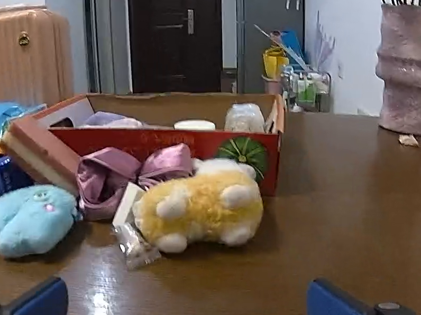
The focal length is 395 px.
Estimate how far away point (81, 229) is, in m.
0.35
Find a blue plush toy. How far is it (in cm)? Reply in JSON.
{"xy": [28, 218], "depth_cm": 30.6}
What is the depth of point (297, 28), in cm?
286.5
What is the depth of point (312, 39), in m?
2.49
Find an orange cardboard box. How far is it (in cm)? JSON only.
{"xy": [127, 141], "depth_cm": 40.4}
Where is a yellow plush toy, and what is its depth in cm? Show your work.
Pixel: (203, 209)
Edge pixels: (133, 213), (261, 199)
Span in the image = sqrt((261 - 133)^2 + (213 - 199)^2) = 129 px
Real span ≈ 10.2 cm
Depth = focal length * real span / span in the image = 395 * 10.2 / 129 = 31.2 cm
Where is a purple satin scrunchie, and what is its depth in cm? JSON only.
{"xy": [130, 172], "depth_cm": 37.5}
